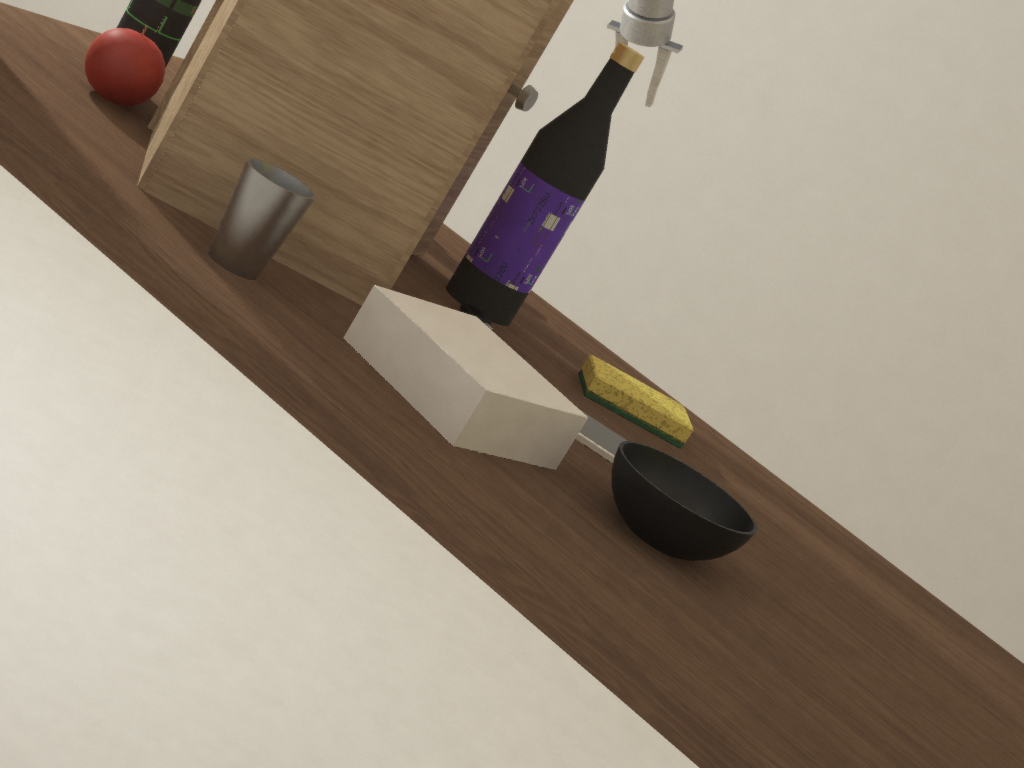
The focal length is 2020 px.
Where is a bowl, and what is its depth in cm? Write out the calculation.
Position in the image: (669, 516)
Edge pixels: (612, 467), (735, 549)
Size in the image = sqrt((735 - 612)**2 + (549 - 467)**2) = 148 px
Real size ~ 11.8 cm
Depth = focal length * real size / size in the image = 2020 * 11.8 / 148 = 161.1 cm
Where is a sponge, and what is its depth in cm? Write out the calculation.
Position in the image: (635, 401)
Edge pixels: (580, 371), (691, 432)
Size in the image = sqrt((691 - 580)**2 + (432 - 371)**2) = 127 px
Real size ~ 12.5 cm
Depth = focal length * real size / size in the image = 2020 * 12.5 / 127 = 198.8 cm
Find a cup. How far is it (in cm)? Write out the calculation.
Position in the image: (259, 218)
Edge pixels: (228, 203), (286, 238)
Size in the image = sqrt((286 - 228)**2 + (238 - 203)**2) = 68 px
Real size ~ 5.6 cm
Depth = focal length * real size / size in the image = 2020 * 5.6 / 68 = 166.4 cm
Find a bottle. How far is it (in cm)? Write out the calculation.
Position in the image: (542, 198)
Edge pixels: (521, 161), (585, 199)
Size in the image = sqrt((585 - 521)**2 + (199 - 161)**2) = 74 px
Real size ~ 7.4 cm
Depth = focal length * real size / size in the image = 2020 * 7.4 / 74 = 202.0 cm
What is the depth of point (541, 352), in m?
2.030
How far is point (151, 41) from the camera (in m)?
1.975
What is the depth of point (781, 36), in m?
4.750
